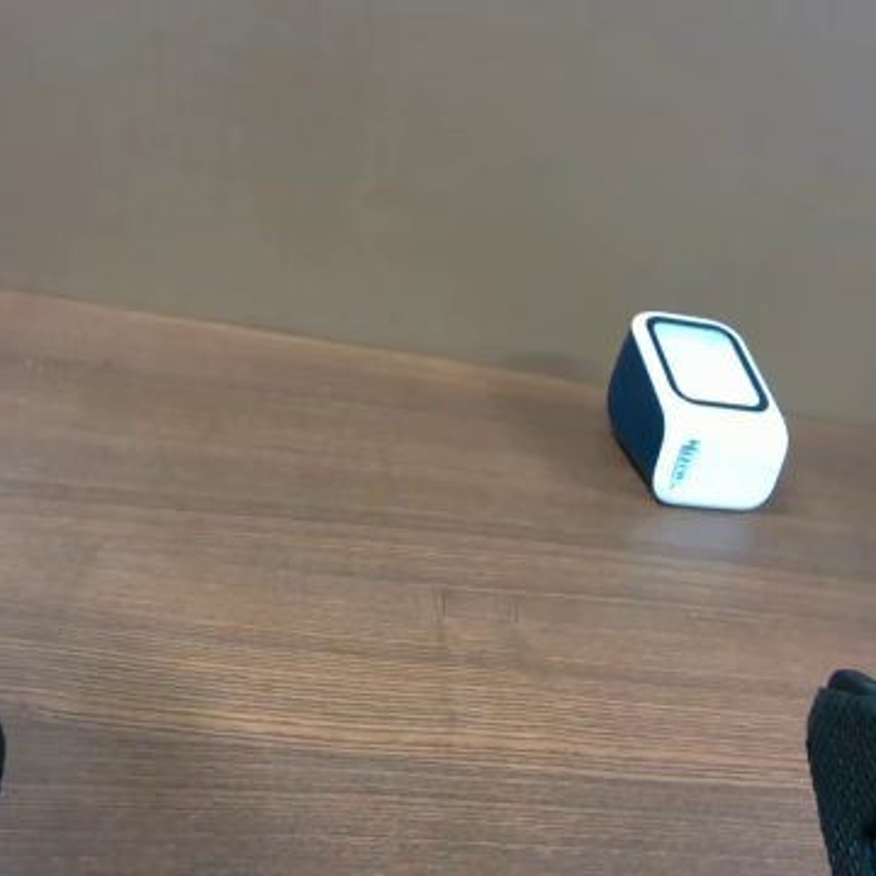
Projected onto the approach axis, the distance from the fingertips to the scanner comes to 0.368 meters.
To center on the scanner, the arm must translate right.
